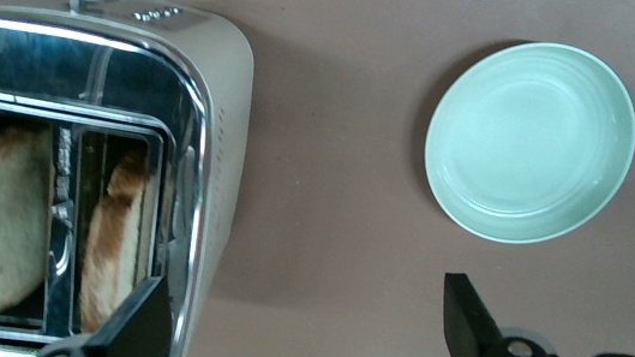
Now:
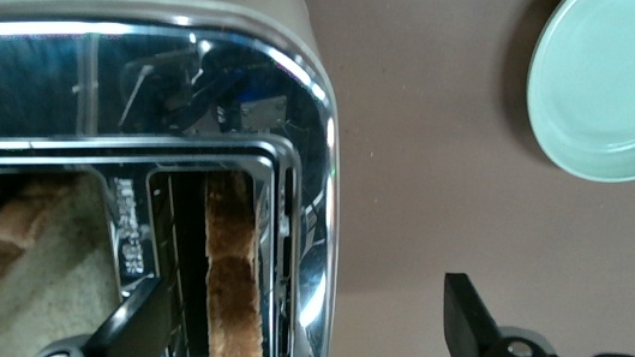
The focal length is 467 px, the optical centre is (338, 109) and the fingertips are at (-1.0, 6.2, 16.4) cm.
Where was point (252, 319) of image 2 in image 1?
[120, 228]
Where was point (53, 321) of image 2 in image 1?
[0, 218]
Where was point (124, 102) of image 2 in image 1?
[75, 81]
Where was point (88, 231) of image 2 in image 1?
[40, 169]
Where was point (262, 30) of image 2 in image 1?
[167, 51]
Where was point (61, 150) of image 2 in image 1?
[32, 105]
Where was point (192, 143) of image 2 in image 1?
[113, 115]
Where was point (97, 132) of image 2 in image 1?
[56, 96]
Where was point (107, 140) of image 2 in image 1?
[61, 102]
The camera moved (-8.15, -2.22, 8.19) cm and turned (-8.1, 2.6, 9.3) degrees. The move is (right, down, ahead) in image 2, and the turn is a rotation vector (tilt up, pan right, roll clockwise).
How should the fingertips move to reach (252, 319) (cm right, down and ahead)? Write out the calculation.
In image 1: (120, 228)
Lens distortion: small
Without the rotation = (120, 228) rotated by (8.1, -2.6, -9.3) degrees = (118, 196)
Disparity in x = 118 - 252 = -134 px
Pixels from centre = 118 - 338 = -220 px
Depth = (focal length * move right - pixels from centre * move ahead) / disparity = (467 * (-8.15) - (-220) * 8.19) / (-134) = (-3806.05 - (-1801.8)) / (-134) = -2004.25 / (-134) = 15.0 cm
Right of the camera = (x - centre x) * depth / focal length = (252 - 338) * 15.0 / 467 = -2.8 cm
Down from the camera = (y - centre y) * depth / focal length = (319 - 109) * 15.0 / 467 = 6.7 cm
Offset = (right, down, depth) - fingertips = (-2.8, 6.7, 15.0) - (-1.0, 6.2, 16.4) = (-1.8, 0.5, -1.4) cm
Would closing now pinch that exact spot? yes
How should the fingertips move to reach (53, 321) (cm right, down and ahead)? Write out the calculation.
In image 1: (0, 218)
Lens distortion: small
Without the rotation = (0, 218) rotated by (8.1, -2.6, -9.3) degrees = (-5, 207)
Disparity in y = 207 - 321 = -114 px
Pixels from centre = 207 - 109 = 98 px
Depth = (focal length * move down - pixels from centre * move ahead) / disparity = (467 * (-2.22) - 98 * 8.19) / (-114) = (-1036.74 - 802.62) / (-114) = -1839.36 / (-114) = 16.1 cm
Right of the camera ≈ -10.0 cm
Down from the camera ≈ 7.4 cm
Offset = (right, down, depth) - fingertips = (-10.0, 7.4, 16.1) - (-1.0, 6.2, 16.4) = (-9.0, 1.2, -0.3) cm
Would closing now pinch that exact spot? no
